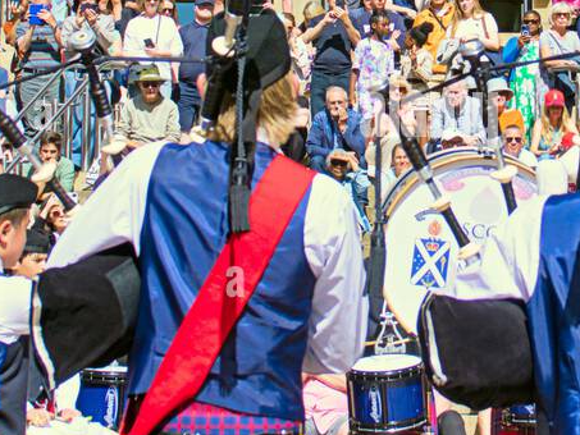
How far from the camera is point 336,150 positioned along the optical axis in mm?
14849

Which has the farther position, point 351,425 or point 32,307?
point 351,425

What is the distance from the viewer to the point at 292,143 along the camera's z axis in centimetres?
603

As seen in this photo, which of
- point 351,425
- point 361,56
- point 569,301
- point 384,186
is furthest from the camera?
point 361,56

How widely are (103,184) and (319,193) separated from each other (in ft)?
1.69

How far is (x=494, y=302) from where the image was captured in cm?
459

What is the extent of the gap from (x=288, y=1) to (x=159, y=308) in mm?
18151

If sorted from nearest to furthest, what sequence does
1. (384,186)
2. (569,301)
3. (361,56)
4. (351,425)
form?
1. (569,301)
2. (351,425)
3. (384,186)
4. (361,56)

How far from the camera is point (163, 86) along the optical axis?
1610cm

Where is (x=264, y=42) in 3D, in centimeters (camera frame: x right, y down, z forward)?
(-6, -41, 479)

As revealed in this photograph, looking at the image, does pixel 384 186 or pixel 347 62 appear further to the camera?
pixel 347 62

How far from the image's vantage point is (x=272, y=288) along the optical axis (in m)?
4.72

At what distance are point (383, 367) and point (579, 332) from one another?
19.5 feet

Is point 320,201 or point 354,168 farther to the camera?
point 354,168

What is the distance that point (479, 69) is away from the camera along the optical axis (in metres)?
5.12

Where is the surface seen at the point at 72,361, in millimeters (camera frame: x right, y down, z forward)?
(-496, 329, 4674)

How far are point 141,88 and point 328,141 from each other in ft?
5.08

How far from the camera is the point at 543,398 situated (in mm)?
4617

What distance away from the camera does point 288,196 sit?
4.74 m

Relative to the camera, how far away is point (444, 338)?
4.56 m

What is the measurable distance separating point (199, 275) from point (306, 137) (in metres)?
11.3

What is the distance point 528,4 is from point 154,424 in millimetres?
20114

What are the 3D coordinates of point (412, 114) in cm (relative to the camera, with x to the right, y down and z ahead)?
(94, -79, 1547)
